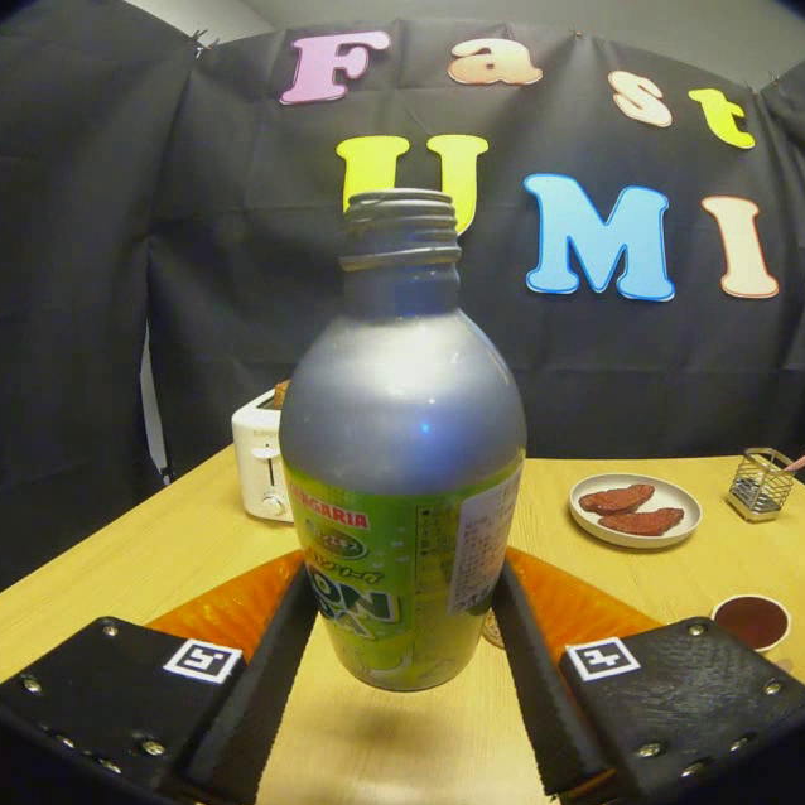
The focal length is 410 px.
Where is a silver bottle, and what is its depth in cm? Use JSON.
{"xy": [401, 424], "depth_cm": 8.0}
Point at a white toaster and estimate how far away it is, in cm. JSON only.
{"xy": [260, 462], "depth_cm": 44.5}
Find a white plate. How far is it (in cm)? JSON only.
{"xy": [636, 509], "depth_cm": 47.8}
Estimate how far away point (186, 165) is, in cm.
71.4
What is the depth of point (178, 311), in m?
0.761
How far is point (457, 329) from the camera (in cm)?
9.1
